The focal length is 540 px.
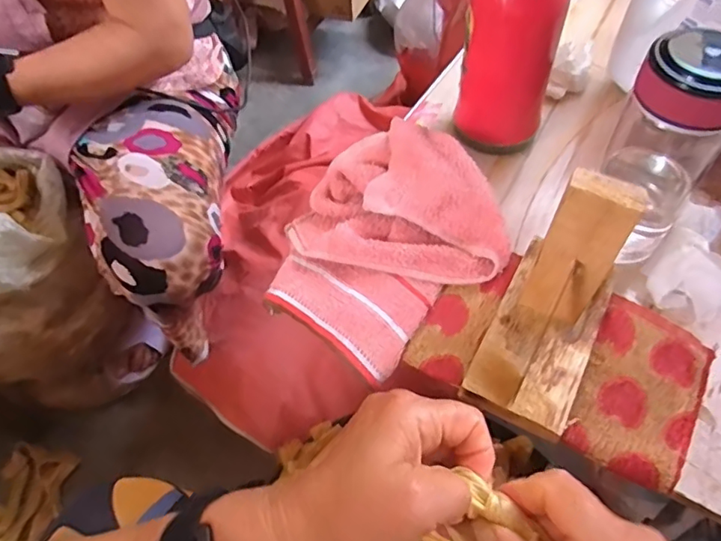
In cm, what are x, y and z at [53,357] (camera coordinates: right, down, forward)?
(-41.4, 11.8, 73.9)

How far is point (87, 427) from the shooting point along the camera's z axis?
875mm

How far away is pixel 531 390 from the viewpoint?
0.360m

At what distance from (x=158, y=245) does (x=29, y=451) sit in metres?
0.520

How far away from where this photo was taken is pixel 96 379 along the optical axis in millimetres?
846

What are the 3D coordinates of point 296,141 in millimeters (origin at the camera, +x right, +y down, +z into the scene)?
(-109, -223, 932)

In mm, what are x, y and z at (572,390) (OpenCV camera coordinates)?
(144, 82, 362)

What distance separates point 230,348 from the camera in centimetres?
73.7

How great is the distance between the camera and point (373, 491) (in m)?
0.234

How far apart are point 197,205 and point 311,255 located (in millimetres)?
200

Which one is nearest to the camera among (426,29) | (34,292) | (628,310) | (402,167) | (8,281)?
(628,310)

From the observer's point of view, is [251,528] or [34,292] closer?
[251,528]

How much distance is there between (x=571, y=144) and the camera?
52.3cm

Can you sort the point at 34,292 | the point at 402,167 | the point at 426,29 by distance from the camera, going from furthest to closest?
the point at 426,29, the point at 34,292, the point at 402,167

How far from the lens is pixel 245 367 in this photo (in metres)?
0.731

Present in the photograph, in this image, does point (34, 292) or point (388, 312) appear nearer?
point (388, 312)

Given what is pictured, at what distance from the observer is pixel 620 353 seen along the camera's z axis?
39.2cm

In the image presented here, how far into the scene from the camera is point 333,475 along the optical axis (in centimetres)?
24.3

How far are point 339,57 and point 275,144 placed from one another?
576mm

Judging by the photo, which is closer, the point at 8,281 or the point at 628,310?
the point at 628,310

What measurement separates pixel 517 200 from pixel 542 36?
5.40 inches

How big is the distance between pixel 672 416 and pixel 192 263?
1.476 ft

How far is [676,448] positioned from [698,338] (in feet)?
0.310
